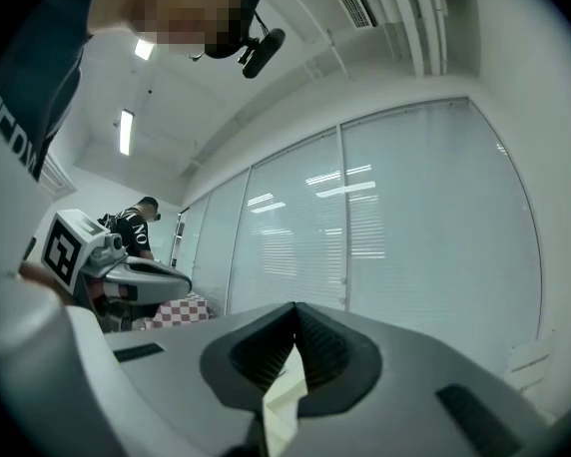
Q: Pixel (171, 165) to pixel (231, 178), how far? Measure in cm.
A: About 269 centimeters, straight-line.
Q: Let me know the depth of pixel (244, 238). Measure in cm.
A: 142 centimeters.
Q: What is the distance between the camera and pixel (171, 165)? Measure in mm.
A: It's 3246 millimeters away.
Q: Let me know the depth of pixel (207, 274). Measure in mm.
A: Maybe 1702 millimeters.
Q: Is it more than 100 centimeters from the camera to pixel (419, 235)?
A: nope
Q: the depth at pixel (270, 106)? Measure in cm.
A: 204 centimeters, roughly.
